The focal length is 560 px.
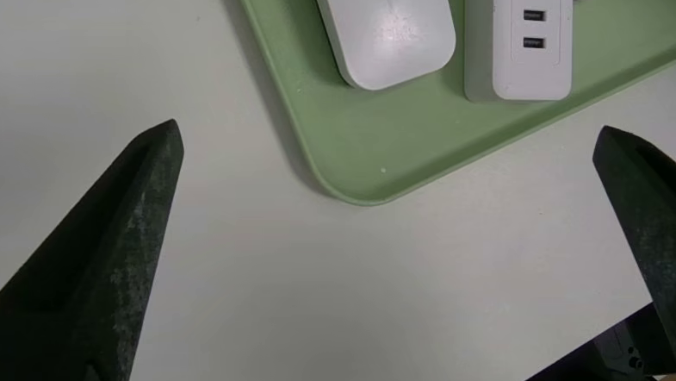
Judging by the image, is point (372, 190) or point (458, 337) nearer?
point (372, 190)

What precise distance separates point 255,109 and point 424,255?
123 mm

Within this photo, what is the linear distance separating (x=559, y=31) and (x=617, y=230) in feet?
0.46

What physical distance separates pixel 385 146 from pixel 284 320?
10.4cm

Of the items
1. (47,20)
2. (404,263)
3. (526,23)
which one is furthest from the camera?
(404,263)

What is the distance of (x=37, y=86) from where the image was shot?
0.810 feet

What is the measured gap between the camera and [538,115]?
0.32 m

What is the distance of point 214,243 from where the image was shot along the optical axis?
27.6cm

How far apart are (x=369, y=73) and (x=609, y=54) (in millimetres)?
167

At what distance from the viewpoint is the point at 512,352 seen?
0.34 metres

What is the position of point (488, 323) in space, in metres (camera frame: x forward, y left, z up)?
(0.327, -0.088, -0.077)

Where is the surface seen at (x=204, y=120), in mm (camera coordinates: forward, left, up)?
(269, 65, 34)

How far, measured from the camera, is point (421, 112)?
0.30 meters

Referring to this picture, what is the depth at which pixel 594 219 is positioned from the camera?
1.122 feet

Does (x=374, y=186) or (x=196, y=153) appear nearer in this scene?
(x=196, y=153)

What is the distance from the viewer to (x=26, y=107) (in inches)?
9.70

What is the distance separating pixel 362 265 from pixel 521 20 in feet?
0.50

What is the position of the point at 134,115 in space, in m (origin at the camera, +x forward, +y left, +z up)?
(0.260, 0.095, 0.035)

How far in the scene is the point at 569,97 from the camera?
1.067ft

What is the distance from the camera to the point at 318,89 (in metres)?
0.28

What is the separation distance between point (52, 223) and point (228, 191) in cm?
8.0

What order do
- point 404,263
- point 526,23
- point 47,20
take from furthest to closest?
point 404,263 → point 526,23 → point 47,20

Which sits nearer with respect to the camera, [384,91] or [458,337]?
[384,91]
